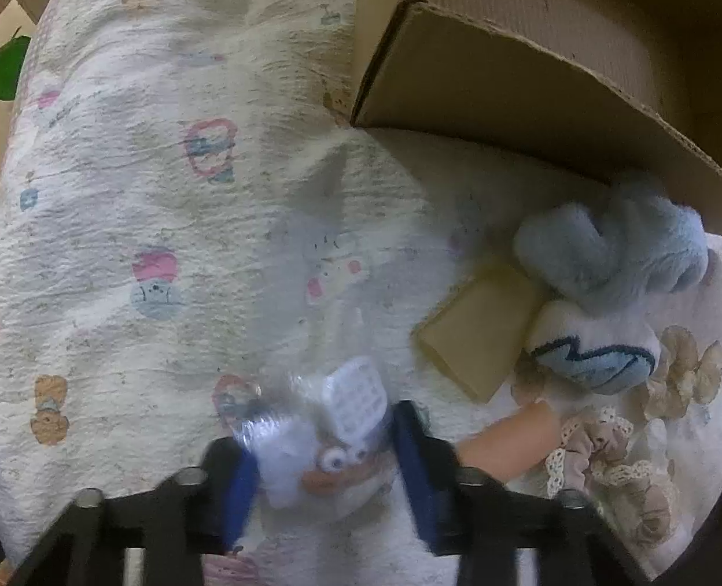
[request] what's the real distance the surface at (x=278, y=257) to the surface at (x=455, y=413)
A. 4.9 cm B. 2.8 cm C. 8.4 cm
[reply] C
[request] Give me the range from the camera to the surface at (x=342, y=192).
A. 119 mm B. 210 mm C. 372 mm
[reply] A
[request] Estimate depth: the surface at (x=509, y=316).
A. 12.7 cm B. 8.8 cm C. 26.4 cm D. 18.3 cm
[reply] A
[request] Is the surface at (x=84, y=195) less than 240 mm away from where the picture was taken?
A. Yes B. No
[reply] A
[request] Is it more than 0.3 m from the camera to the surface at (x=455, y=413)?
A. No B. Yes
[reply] A
